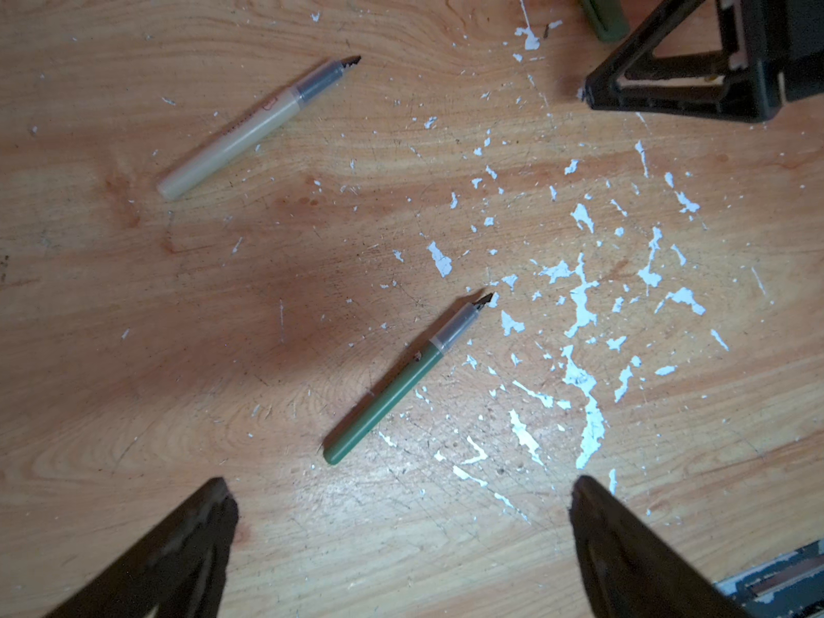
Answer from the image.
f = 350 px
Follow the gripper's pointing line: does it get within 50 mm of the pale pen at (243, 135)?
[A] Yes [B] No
B
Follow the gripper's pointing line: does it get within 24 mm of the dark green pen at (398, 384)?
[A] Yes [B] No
B
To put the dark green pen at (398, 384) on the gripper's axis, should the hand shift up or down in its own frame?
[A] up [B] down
B
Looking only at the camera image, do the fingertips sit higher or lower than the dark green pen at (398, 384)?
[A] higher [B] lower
B
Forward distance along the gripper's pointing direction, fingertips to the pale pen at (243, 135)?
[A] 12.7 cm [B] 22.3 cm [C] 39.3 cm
A
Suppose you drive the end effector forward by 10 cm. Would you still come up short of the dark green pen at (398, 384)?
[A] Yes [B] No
B
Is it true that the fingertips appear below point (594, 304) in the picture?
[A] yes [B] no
A
